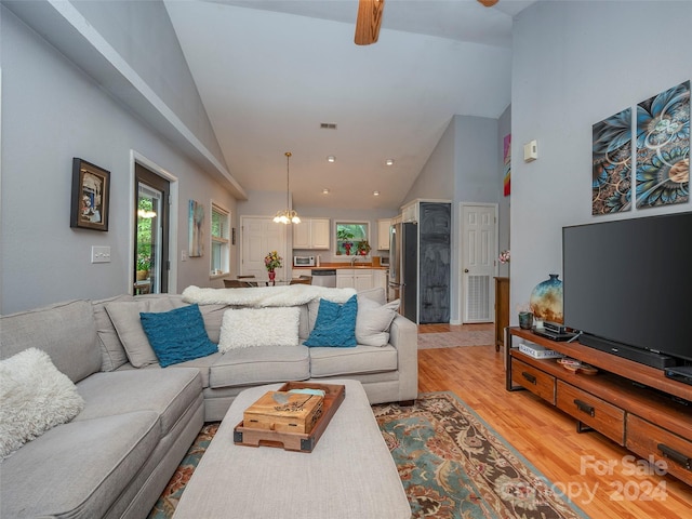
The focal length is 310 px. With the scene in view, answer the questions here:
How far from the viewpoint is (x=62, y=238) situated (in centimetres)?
205

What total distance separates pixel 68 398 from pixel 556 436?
8.73ft

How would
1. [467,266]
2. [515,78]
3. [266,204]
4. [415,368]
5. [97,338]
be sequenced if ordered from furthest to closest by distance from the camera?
1. [266,204]
2. [467,266]
3. [515,78]
4. [415,368]
5. [97,338]

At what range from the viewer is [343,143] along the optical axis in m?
5.53

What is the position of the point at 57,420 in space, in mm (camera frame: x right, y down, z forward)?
(-1174, 654, 1265)

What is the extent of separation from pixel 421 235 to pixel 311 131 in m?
2.54

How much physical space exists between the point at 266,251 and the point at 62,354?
18.1 feet

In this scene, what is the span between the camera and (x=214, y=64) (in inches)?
157

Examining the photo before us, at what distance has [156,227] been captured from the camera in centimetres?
350

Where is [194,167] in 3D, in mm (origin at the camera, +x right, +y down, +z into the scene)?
(-2139, -1302, 4371)

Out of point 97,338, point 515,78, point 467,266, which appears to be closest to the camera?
point 97,338

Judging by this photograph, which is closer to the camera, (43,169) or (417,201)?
(43,169)

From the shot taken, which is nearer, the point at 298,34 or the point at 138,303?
the point at 138,303

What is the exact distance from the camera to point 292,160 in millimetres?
5957

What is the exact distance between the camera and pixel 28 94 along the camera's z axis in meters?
1.77

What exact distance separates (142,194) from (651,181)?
418 centimetres

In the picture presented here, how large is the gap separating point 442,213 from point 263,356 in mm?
4140

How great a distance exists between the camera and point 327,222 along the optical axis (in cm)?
754

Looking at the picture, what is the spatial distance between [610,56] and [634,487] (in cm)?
273

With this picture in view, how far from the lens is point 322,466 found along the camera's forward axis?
1.07 meters

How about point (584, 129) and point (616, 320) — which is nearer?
point (616, 320)

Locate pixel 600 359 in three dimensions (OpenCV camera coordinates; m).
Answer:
(1.55, 0.61, 1.89)

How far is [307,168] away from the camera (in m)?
6.20
